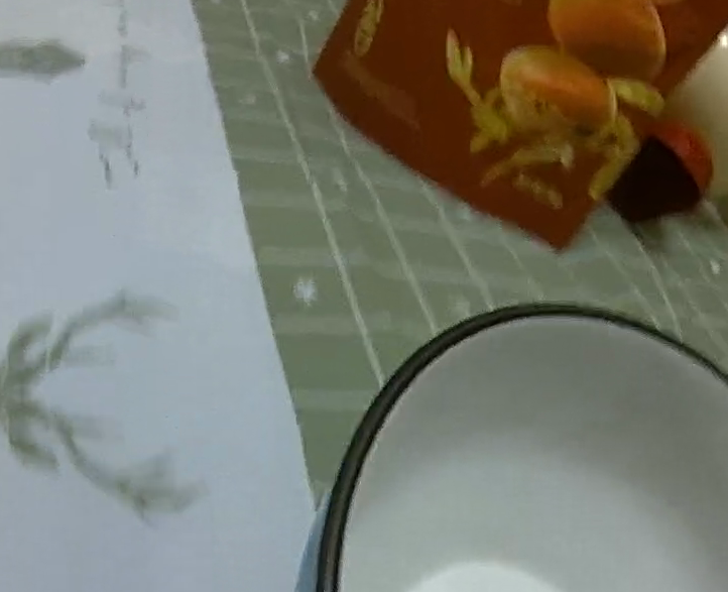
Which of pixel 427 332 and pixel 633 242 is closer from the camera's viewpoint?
pixel 427 332

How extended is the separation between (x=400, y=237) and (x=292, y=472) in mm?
201

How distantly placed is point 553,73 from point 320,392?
0.951 feet

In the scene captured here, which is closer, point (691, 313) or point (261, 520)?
point (261, 520)

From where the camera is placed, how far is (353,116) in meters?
0.562

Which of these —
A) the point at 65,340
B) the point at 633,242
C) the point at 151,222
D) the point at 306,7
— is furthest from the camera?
the point at 306,7

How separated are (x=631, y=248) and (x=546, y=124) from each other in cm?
14.6

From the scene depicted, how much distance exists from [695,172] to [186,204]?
0.400 m

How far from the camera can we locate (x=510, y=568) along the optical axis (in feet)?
0.547

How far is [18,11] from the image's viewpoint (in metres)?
0.505

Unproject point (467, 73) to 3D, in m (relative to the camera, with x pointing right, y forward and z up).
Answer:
(0.070, 0.509, 0.157)

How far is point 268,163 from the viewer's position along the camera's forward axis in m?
0.472

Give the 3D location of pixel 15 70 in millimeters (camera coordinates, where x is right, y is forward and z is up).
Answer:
(-227, 450, 159)

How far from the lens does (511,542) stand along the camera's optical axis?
168 millimetres

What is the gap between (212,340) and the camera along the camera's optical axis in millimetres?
351

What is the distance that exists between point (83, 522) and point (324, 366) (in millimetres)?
145

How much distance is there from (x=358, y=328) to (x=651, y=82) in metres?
0.278

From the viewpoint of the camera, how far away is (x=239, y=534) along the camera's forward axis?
285mm

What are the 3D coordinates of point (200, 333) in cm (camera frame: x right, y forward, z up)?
(-7.7, 35.2, -1.6)

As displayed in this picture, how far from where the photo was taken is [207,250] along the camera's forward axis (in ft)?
1.291

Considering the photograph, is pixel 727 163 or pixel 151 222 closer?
pixel 151 222

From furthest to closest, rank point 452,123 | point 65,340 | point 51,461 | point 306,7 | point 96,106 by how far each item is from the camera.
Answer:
point 306,7
point 452,123
point 96,106
point 65,340
point 51,461

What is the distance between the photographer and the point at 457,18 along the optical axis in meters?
0.500
